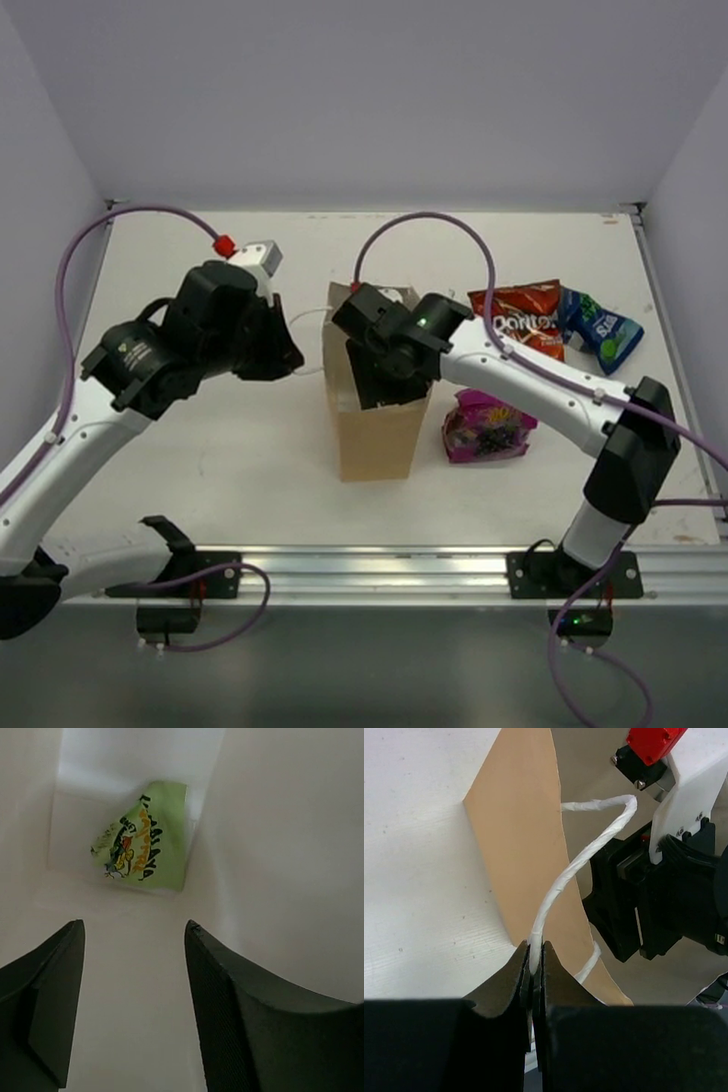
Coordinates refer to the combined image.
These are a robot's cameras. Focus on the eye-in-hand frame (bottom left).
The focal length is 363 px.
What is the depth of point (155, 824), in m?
0.273
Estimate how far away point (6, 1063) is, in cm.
6.3
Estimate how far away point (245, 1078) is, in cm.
6.9
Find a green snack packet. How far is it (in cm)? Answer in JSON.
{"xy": [144, 846], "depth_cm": 27.8}
